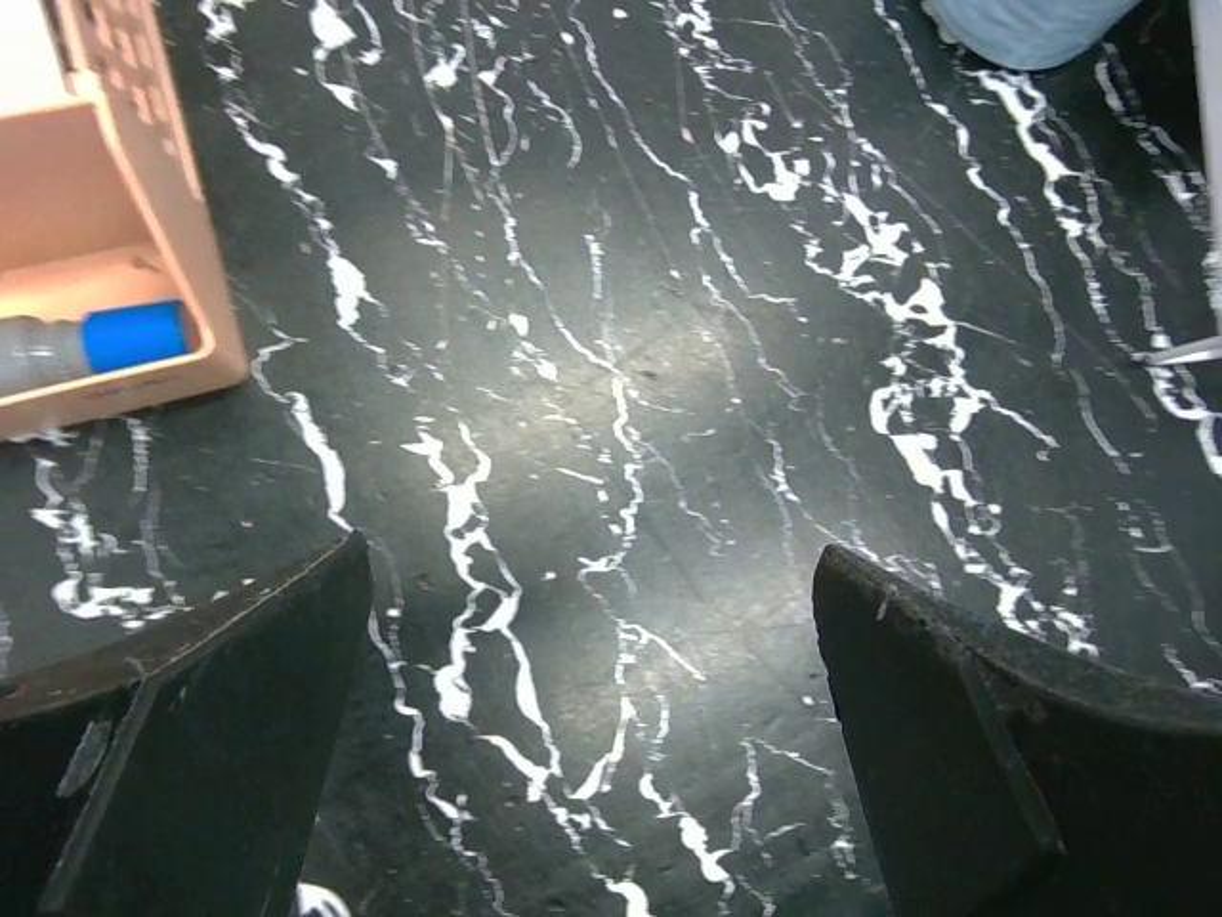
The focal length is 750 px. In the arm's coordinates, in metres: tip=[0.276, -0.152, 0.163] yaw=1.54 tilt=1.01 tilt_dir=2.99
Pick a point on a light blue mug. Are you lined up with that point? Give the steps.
Light blue mug: pixel (1012, 33)
Where the gripper would land if lowered vertically: (523, 557)
Offset right in the image ≈ 0.211 m
Offset up in the image ≈ 0.233 m
Image right, in the arm's axes = (cos(yaw), sin(yaw)) = (cos(1.54), sin(1.54)) = (0.031, 1.000)
Image up, in the arm's axes = (-sin(yaw), cos(yaw)) = (-1.000, 0.031)
Move = offset right × image right + offset up × image up = 0.211 × (0.031, 1.000) + 0.233 × (-1.000, 0.031) = (-0.226, 0.218) m
Goal = tip + move = (0.276, -0.152) + (-0.226, 0.218) = (0.050, 0.066) m
Length of the move = √((-0.226)² + 0.218²) = 0.314 m
Lined up (within 0.02 m)? 0.314 ≥ 0.02, so no
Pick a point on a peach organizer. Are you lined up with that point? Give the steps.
Peach organizer: pixel (104, 211)
Where the gripper would land if lowered vertically: (523, 557)
Offset right in the image ≈ -0.148 m
Offset up in the image ≈ 0.116 m
Image right, in the arm's axes = (cos(yaw), sin(yaw)) = (cos(1.54), sin(1.54)) = (0.031, 1.000)
Image up, in the arm's axes = (-sin(yaw), cos(yaw)) = (-1.000, 0.031)
Move = offset right × image right + offset up × image up = -0.148 × (0.031, 1.000) + 0.116 × (-1.000, 0.031) = (-0.121, -0.144) m
Goal = tip + move = (0.276, -0.152) + (-0.121, -0.144) = (0.155, -0.296) m
Length of the move = √((-0.121)² + (-0.144)²) = 0.188 m
Lined up (within 0.02 m)? 0.188 ≥ 0.02, so no
